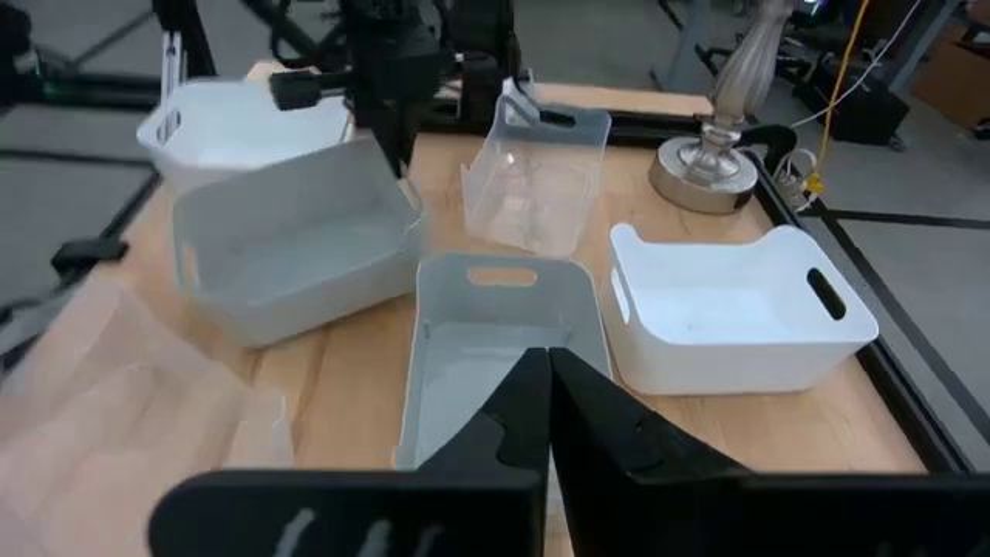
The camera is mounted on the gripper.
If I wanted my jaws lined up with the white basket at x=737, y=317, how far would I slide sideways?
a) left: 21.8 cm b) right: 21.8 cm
b) right: 21.8 cm
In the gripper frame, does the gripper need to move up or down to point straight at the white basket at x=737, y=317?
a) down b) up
a) down
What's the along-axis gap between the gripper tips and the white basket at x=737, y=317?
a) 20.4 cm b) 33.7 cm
b) 33.7 cm
